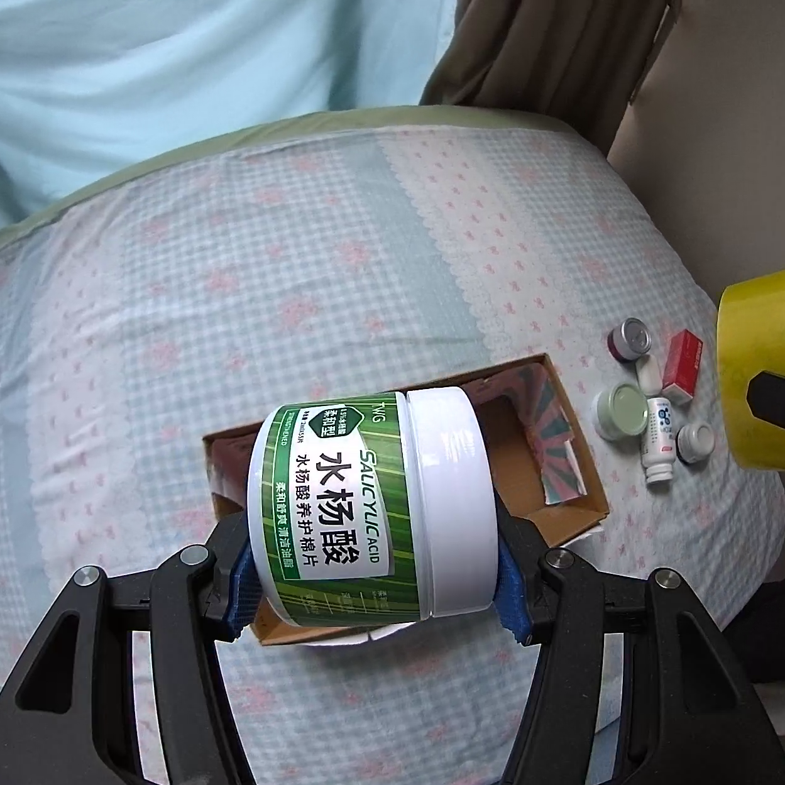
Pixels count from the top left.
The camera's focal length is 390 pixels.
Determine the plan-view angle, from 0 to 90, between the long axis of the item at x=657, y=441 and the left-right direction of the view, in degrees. 88 degrees
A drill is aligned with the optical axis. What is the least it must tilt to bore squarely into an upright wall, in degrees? 70 degrees
